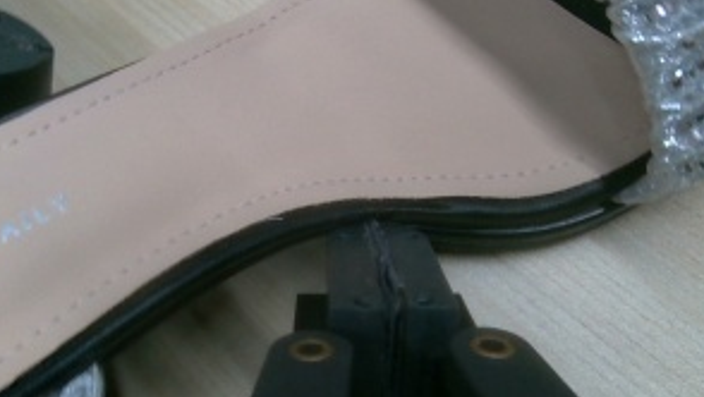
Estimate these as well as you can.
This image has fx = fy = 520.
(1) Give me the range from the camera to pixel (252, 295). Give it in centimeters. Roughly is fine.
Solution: about 11 cm
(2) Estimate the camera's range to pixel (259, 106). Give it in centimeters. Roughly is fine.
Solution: about 9 cm
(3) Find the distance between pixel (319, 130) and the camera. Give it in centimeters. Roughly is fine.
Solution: about 9 cm
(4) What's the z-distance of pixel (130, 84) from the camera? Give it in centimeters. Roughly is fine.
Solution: about 10 cm
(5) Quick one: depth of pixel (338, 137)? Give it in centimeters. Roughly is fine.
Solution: about 9 cm
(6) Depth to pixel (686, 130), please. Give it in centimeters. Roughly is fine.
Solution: about 9 cm
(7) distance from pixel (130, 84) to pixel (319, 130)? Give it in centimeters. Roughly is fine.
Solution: about 4 cm
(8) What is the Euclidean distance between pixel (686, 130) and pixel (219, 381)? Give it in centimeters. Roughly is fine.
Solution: about 10 cm
